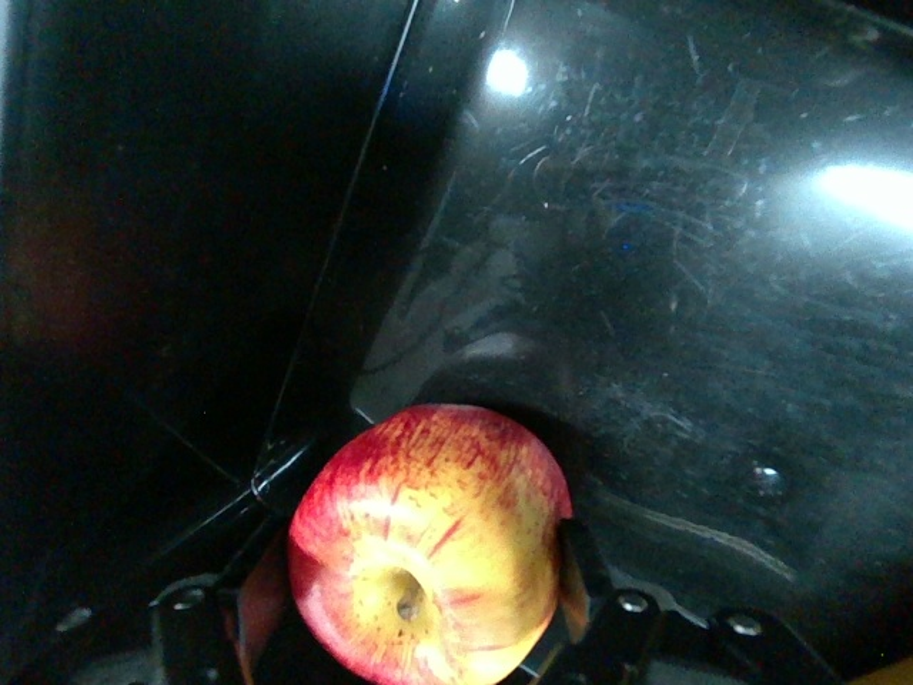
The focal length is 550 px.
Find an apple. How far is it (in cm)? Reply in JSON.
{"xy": [430, 543], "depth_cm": 12.2}
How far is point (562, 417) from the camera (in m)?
0.172
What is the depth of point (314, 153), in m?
0.147
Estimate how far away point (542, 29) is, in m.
0.144
